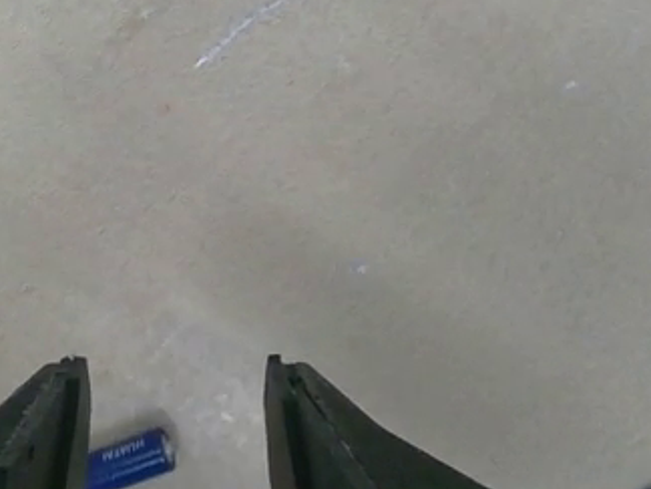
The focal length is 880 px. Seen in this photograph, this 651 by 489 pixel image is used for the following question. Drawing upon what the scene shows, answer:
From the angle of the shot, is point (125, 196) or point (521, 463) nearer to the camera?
point (125, 196)

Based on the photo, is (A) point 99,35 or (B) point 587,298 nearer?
(A) point 99,35

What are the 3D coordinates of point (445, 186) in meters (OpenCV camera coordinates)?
(0.025, -0.013, 0.192)

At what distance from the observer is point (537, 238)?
0.647 ft

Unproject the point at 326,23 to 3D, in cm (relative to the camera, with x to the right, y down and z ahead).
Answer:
(0.0, -4.6, 18.2)

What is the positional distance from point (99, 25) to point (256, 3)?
0.109 ft

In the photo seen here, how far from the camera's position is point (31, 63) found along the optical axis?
0.178m

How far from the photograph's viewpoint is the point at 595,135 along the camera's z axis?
0.632ft

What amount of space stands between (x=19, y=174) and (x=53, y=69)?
24 millimetres

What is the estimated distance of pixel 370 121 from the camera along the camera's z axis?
0.188 metres

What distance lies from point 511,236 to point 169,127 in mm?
77

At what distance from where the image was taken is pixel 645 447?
21.1cm

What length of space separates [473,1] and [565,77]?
0.025 metres

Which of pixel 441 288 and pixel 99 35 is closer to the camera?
pixel 99 35

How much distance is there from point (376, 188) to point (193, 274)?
0.145 feet

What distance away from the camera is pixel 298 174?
189 millimetres

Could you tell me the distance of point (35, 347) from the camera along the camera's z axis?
0.193 metres

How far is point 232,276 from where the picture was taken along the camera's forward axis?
19.3 centimetres

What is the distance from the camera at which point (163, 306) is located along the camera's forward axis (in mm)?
194

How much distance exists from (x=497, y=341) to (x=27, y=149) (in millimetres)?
112

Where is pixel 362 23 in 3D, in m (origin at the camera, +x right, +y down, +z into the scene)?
(0.007, -0.046, 0.183)
